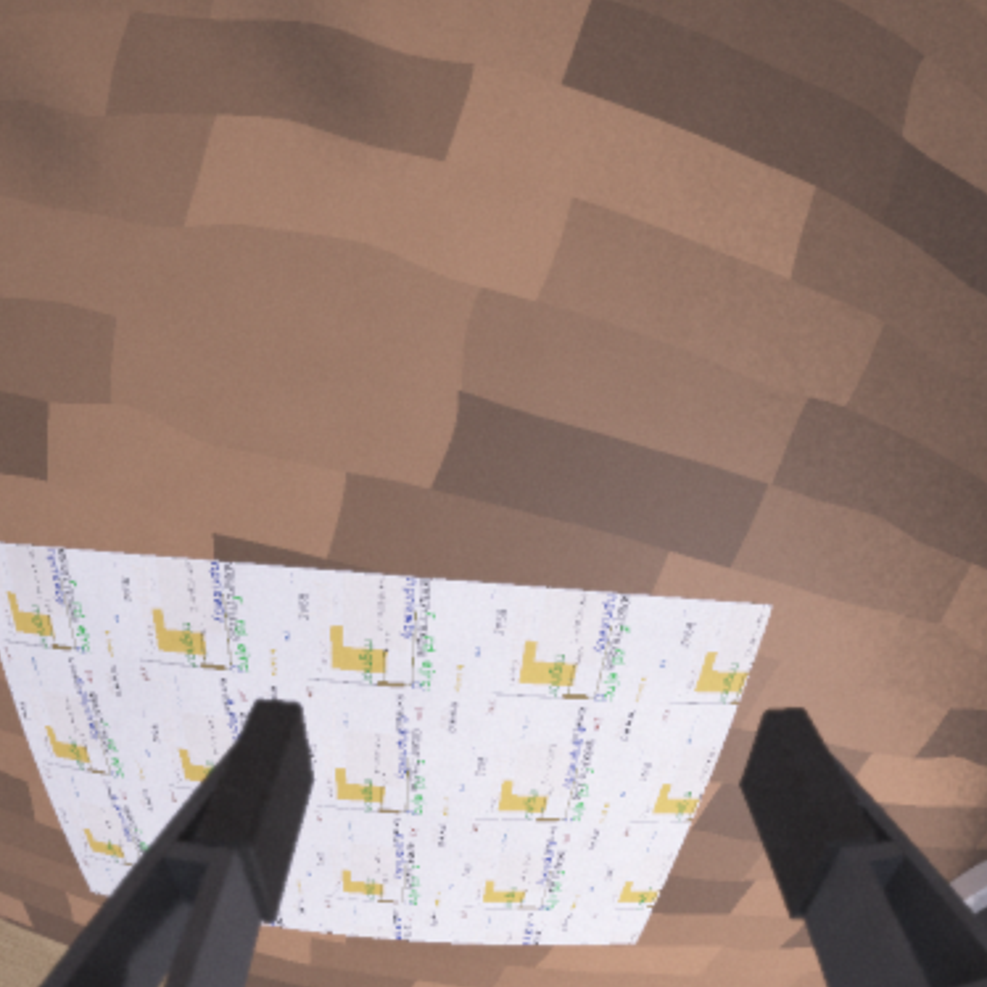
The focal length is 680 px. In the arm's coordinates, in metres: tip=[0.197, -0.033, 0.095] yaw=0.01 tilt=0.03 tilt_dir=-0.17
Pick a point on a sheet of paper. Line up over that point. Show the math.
Sheet of paper: pixel (418, 729)
Going straight down, the gripper lands at: (500, 475)
Error right in the image ≈ -0.026 m
Error up in the image ≈ -0.098 m
Image right, in the arm's axes = (cos(yaw), sin(yaw)) = (cos(0.01), sin(0.01)) = (1.000, 0.010)
Image up, in the arm's axes = (-sin(yaw), cos(yaw)) = (-0.010, 1.000)
Move = error right × image right + error up × image up = -0.026 × (1.000, 0.010) + (-0.098) × (-0.010, 1.000) = (-0.025, -0.098) m
Target = tip + move = (0.197, -0.033) + (-0.025, -0.098) = (0.172, -0.131) m
Distance to move = √((-0.025)² + (-0.098)²) = 0.101 m
Lined up before moving (within 0.02 m)? 0.101 ≥ 0.02, so no
